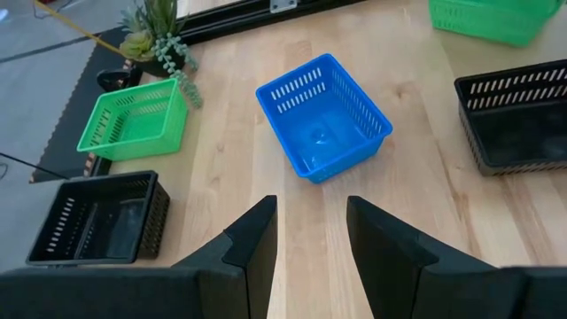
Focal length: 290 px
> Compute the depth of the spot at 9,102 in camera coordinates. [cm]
Its depth is about 231.3 centimeters.
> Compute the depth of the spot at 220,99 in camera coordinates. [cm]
Its depth is about 47.7 centimeters.
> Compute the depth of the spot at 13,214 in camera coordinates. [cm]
Its depth is about 168.7 centimeters.
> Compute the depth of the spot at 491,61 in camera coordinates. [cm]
Its depth is about 37.5 centimeters.
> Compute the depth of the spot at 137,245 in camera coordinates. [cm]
Its depth is about 31.7 centimeters.
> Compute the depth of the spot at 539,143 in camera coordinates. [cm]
Its depth is about 30.7 centimeters.
